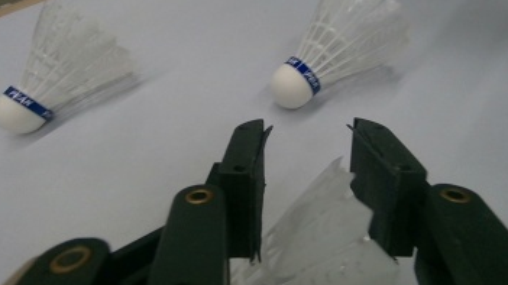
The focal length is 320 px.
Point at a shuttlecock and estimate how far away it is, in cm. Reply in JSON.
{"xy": [78, 62], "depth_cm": 19.1}
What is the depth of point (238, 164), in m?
0.08
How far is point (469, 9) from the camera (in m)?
0.25
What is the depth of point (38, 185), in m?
0.17
